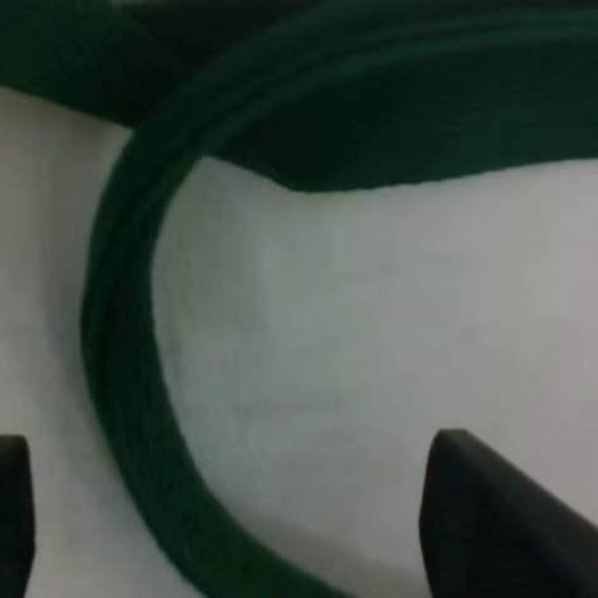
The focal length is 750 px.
finger-to-cream cloth at (338, 335) gap	5.7 cm
the handle at (120, 360) left-right relation to gripper	left
depth of the handle at (120, 360)	16.4 cm
